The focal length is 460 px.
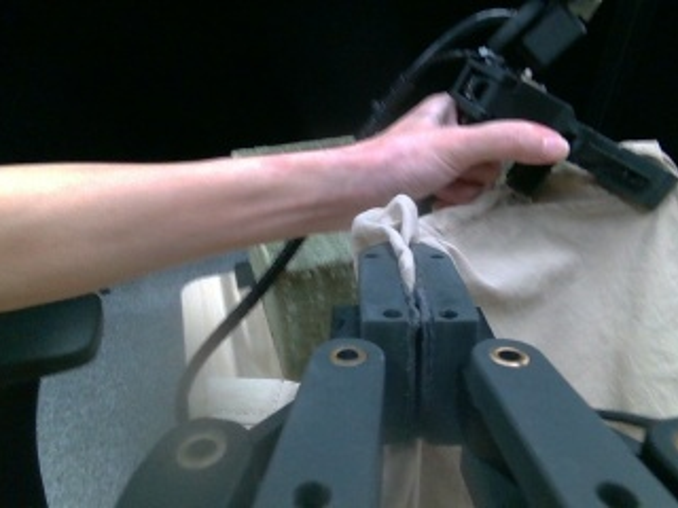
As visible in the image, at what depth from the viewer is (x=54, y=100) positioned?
1093mm

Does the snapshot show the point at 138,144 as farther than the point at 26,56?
Yes

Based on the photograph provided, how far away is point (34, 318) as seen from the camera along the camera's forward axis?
37.1cm

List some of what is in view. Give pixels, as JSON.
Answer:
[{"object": "cloth", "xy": [598, 295]}, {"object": "garment", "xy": [397, 227]}]

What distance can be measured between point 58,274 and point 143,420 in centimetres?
112.3

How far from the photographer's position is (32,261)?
243 millimetres

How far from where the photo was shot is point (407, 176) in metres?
0.254

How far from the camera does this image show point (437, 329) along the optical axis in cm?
7.8

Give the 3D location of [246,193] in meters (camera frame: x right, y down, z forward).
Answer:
(-0.049, -0.033, 0.251)

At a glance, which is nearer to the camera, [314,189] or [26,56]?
[314,189]

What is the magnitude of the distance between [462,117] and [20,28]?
1.119 meters

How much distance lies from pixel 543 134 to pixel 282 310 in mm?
252

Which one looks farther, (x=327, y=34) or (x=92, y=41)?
(x=327, y=34)

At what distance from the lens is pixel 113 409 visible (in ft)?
4.112

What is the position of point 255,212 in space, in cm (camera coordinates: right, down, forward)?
(-4.5, -2.3, 25.5)

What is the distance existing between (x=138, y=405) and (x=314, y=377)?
1.372 metres

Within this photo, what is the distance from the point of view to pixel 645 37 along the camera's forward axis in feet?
4.219

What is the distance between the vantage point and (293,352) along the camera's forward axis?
406mm
